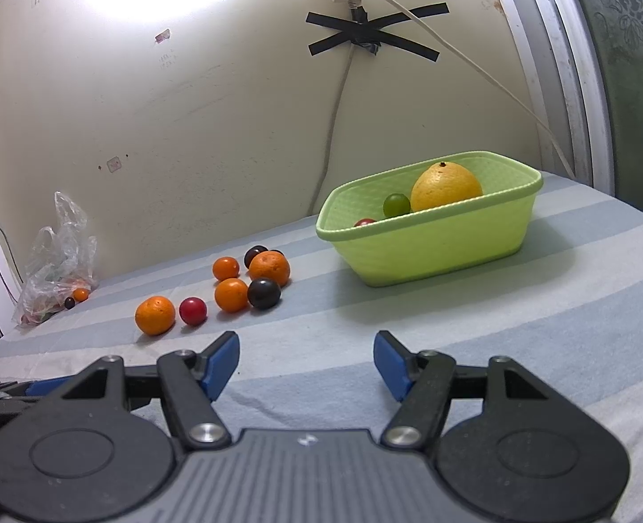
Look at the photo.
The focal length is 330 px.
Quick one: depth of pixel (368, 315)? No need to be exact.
About 21cm from the camera.
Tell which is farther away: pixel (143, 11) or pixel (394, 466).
Pixel (143, 11) lies farther out.
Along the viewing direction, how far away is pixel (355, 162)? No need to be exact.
Maybe 50cm.
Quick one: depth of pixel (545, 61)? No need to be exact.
It's about 35cm away.
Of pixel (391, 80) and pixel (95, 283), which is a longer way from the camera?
I'd go with pixel (95, 283).
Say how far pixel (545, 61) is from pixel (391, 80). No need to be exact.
Around 26cm, point to point.
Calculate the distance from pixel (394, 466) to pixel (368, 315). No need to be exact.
About 17cm, straight-line.
